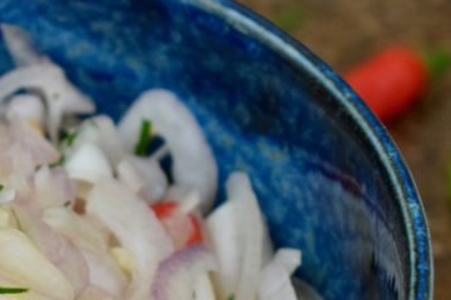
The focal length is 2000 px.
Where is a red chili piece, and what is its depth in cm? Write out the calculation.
Location: (390, 80)
Endpoints: (357, 93), (427, 66)
Apparent size = sqrt((427 - 357)^2 + (93 - 66)^2) = 75 px
True size ≈ 1.4 cm
Distance = focal length * true size / apparent size = 2000 * 1.4 / 75 = 37.3 cm
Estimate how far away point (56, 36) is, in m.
0.30
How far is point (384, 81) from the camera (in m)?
0.38
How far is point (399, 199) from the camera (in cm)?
24.8
